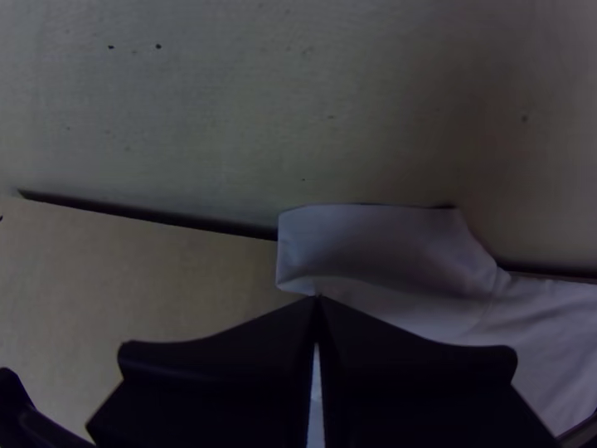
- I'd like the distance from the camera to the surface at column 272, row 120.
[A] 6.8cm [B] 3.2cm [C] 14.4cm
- C
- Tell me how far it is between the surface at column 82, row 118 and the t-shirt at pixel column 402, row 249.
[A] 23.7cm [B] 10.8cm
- A
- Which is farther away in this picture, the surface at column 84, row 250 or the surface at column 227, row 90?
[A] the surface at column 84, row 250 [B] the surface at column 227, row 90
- A
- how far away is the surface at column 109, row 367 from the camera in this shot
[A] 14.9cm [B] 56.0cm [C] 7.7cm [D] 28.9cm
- A
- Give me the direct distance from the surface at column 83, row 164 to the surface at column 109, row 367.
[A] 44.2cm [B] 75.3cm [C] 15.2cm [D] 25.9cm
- C
